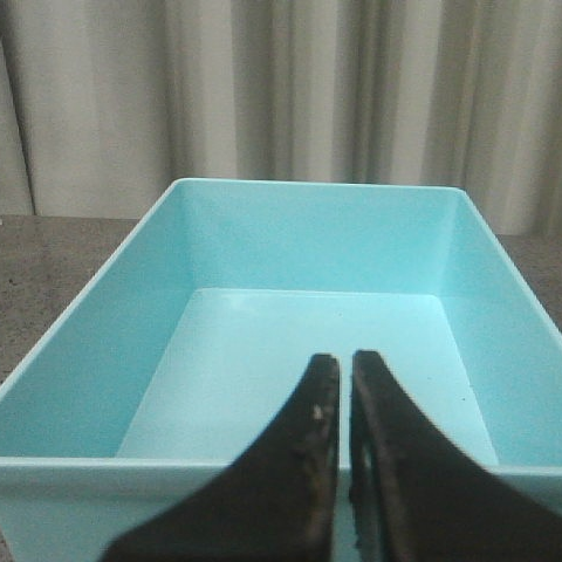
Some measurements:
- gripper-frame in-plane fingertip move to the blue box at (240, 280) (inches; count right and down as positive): [-3.2, 4.6]
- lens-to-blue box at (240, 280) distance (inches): 19.2
